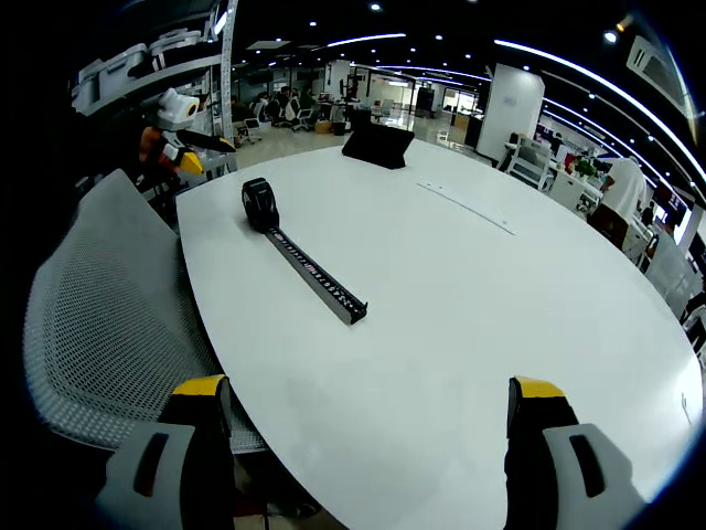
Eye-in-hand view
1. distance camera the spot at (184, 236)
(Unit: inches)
14.8 in
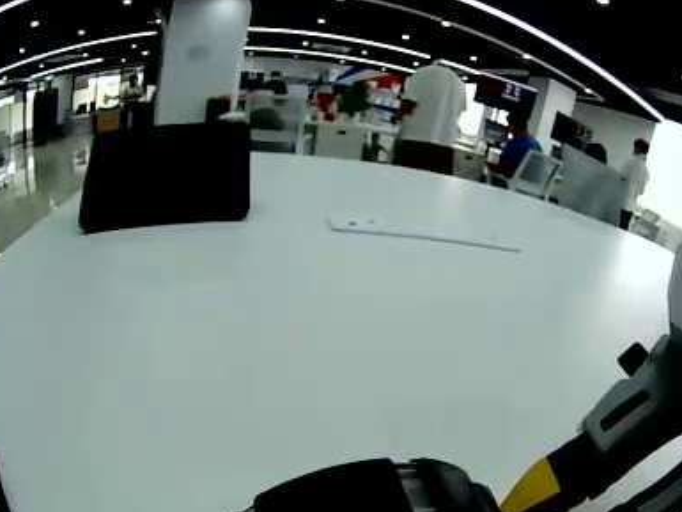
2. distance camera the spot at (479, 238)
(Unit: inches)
21.6 in
